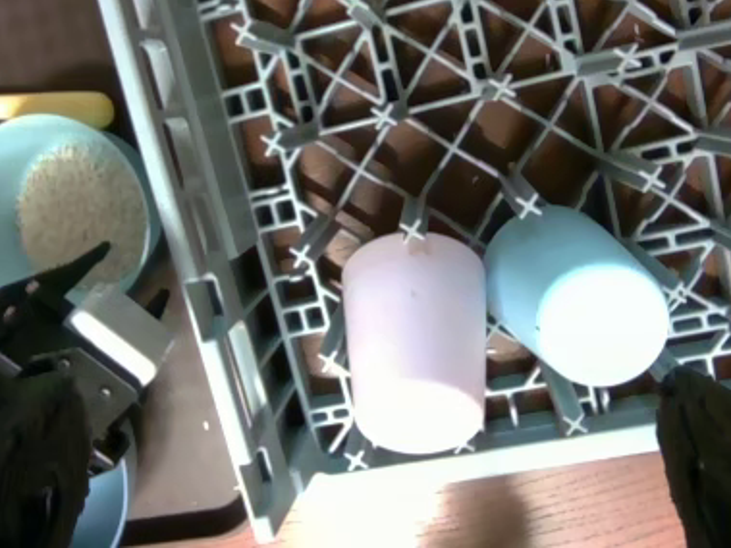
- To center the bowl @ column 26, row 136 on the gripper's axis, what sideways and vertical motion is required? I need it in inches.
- Left 7.7 inches; down 1.8 inches
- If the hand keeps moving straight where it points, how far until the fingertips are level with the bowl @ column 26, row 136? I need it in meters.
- 0.270 meters
